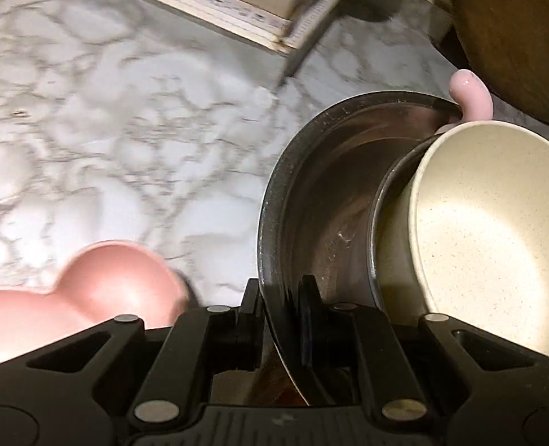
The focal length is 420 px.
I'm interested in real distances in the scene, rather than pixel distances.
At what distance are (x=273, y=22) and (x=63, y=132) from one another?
20.4 centimetres

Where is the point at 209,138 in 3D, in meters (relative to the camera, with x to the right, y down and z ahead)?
(-0.055, -0.071, 0.352)

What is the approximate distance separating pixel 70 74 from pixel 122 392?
1.177 ft

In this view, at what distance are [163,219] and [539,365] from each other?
0.278m

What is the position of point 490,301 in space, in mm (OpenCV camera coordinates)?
(94, 36, 166)

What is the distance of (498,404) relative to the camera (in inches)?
2.30

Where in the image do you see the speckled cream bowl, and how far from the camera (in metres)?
[517,251], 0.173 metres

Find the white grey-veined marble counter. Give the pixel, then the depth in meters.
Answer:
(71,149), 0.314 meters

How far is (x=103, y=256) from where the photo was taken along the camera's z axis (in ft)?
0.731

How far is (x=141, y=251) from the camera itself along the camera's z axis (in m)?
0.227

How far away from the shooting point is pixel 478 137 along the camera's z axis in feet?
0.502

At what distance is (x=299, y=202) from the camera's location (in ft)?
0.526

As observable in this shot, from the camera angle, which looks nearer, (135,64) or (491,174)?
(491,174)

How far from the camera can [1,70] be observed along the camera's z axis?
0.328 m

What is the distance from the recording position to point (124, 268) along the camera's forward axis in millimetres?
227

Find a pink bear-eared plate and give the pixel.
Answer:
(3,307)

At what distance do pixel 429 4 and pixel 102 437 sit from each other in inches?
22.49

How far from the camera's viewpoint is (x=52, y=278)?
26.7 centimetres

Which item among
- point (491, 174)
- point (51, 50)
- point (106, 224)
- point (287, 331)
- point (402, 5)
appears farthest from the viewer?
point (402, 5)

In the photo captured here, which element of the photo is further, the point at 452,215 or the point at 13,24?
the point at 13,24
